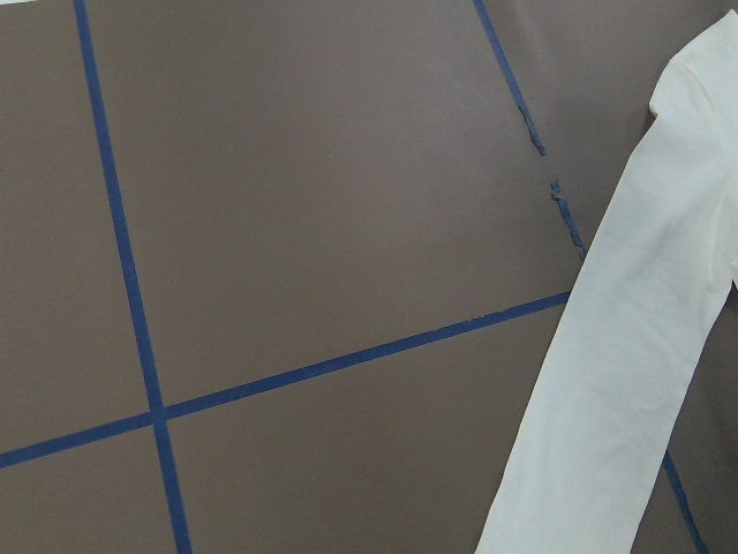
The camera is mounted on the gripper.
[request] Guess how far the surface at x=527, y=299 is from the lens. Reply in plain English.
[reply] The estimated depth of the surface at x=527, y=299 from the camera is 17.2 in.
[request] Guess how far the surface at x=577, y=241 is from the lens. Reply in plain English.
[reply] The estimated depth of the surface at x=577, y=241 from the camera is 18.0 in.
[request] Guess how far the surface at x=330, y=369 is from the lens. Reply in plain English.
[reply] The estimated depth of the surface at x=330, y=369 from the camera is 15.3 in.
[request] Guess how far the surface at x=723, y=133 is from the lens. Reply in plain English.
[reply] The estimated depth of the surface at x=723, y=133 from the camera is 20.6 in.
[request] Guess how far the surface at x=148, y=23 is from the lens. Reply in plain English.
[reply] The estimated depth of the surface at x=148, y=23 from the camera is 16.5 in.
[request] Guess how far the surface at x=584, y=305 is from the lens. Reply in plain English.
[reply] The estimated depth of the surface at x=584, y=305 from the camera is 17.5 in.
